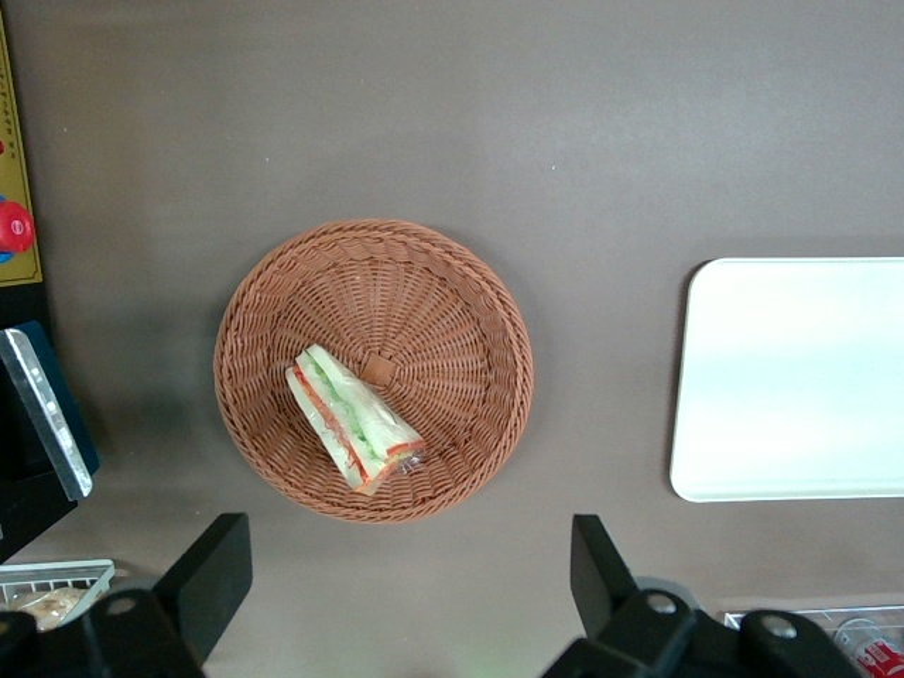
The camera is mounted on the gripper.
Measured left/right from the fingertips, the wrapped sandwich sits 7.5 cm to the left.
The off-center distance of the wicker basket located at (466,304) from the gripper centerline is 2.5 cm to the right.
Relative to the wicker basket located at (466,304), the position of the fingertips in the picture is lower.
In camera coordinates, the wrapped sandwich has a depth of 48.0 cm.
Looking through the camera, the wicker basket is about 53.5 cm away.
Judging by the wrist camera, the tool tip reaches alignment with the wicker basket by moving up.
